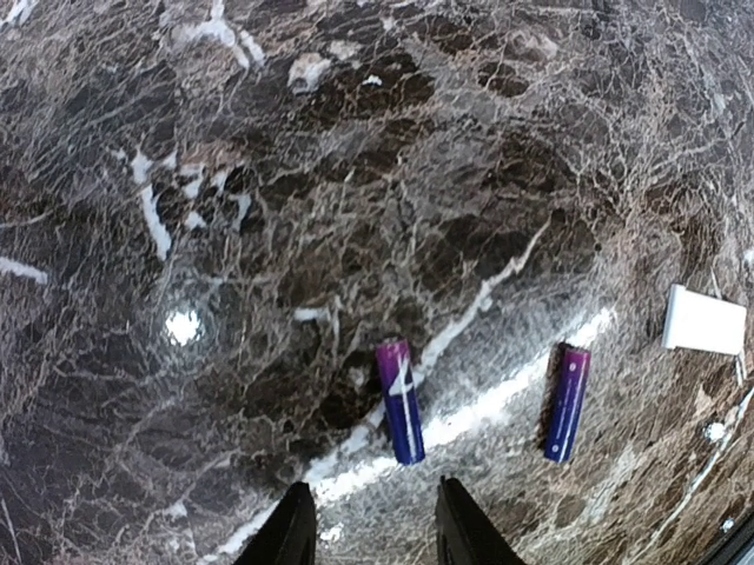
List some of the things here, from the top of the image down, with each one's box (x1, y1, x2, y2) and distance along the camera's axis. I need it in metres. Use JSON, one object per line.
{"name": "white plastic block", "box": [662, 285, 747, 355], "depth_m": 0.135}
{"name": "purple blue cylinder", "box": [376, 340, 425, 465], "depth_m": 0.121}
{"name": "purple blue cylinder", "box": [545, 347, 590, 463], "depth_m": 0.126}

